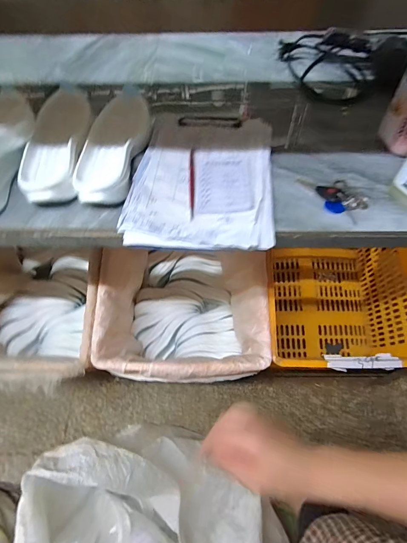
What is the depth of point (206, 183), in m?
0.514
